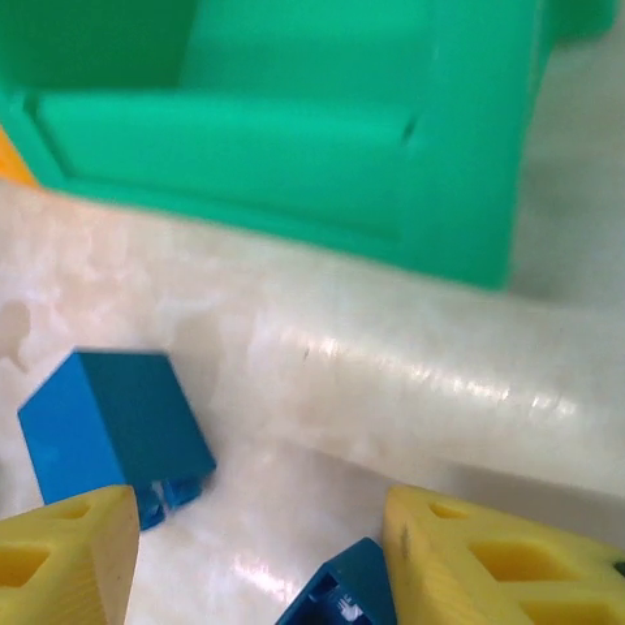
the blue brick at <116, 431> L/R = left
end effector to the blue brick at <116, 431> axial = 2.9 centimeters
